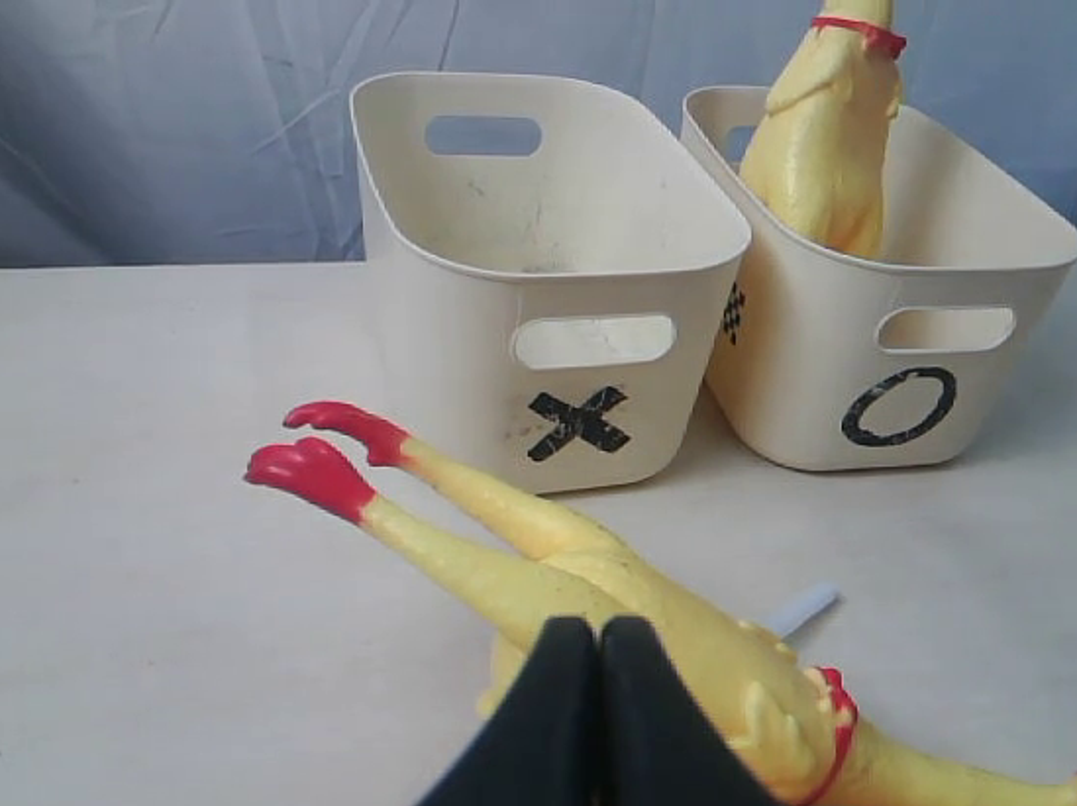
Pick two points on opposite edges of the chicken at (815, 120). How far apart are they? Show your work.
Real size: about 6.8 cm
Edges: (766, 114), (887, 130)
Size in the image = sqrt((887 - 766)^2 + (130 - 114)^2) = 122 px
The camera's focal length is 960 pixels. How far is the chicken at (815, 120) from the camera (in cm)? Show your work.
Distance = focal length * real size / size in the image = 960 * 6.8 / 122 = 53.5 cm
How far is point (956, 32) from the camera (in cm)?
85.9
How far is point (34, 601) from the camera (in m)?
0.428
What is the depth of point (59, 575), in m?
0.440
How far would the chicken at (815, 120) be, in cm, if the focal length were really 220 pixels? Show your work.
Distance = focal length * real size / size in the image = 220 * 6.8 / 122 = 12.3 cm
